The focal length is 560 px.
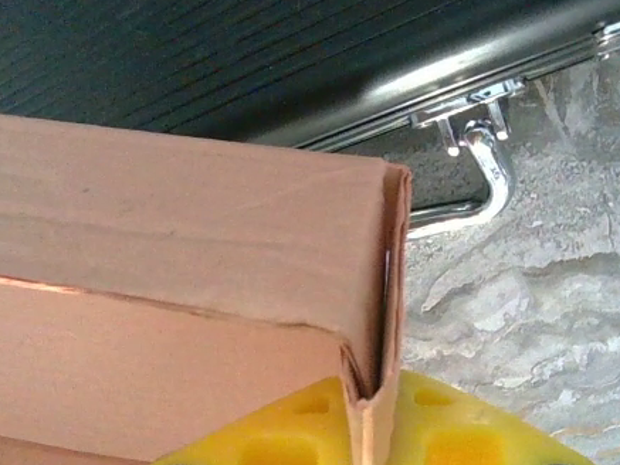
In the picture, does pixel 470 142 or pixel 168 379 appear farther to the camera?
pixel 470 142

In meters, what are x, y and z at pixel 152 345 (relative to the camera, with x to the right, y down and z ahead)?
(-0.031, 0.022, 0.115)

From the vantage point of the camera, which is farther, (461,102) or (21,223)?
(461,102)

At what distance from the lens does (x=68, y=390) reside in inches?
5.18

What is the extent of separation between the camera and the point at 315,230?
6.5cm

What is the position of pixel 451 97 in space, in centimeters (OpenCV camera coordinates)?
(3.9, -3.7, 14.7)

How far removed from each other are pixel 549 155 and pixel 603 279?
4.4cm

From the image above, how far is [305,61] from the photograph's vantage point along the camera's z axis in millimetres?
143

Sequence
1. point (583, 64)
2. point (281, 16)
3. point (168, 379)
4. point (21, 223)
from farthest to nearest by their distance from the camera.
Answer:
point (583, 64) > point (281, 16) > point (168, 379) > point (21, 223)

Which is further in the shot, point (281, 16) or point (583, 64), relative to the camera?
point (583, 64)

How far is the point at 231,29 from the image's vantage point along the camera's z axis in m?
0.153

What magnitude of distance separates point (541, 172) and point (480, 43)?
0.224ft

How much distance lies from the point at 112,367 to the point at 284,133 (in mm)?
72

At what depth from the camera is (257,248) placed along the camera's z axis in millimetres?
63

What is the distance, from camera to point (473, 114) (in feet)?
0.507

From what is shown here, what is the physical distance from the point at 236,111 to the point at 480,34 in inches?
2.72

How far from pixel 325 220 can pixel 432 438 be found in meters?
0.032

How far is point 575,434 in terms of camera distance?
0.179 m

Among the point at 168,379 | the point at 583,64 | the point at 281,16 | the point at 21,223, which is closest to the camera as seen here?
the point at 21,223

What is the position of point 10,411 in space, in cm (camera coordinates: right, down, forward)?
(-7.1, 4.3, 14.2)

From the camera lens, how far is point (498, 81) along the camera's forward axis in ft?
0.477

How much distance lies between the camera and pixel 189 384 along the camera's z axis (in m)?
0.121

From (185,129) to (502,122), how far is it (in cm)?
9.2
